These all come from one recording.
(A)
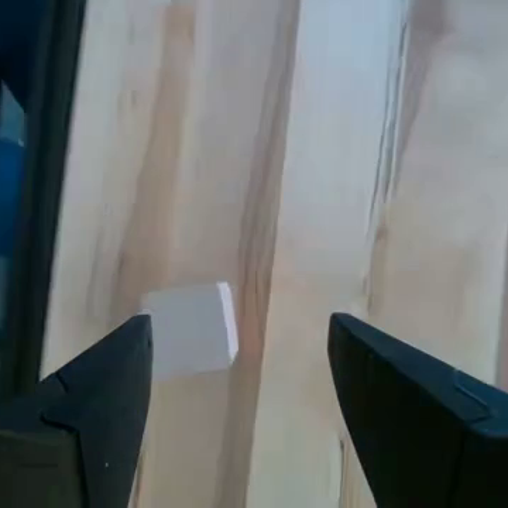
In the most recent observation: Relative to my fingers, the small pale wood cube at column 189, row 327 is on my left.
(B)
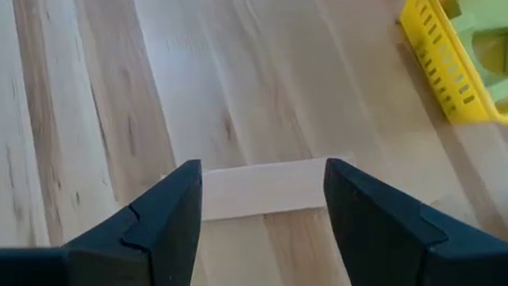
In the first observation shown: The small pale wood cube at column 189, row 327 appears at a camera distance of 16 cm.
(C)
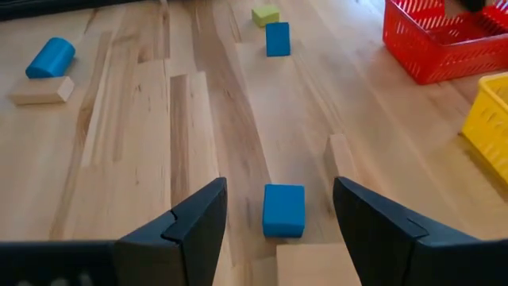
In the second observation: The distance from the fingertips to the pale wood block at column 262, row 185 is 13 cm.
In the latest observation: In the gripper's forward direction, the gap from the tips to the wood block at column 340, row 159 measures 9 cm.
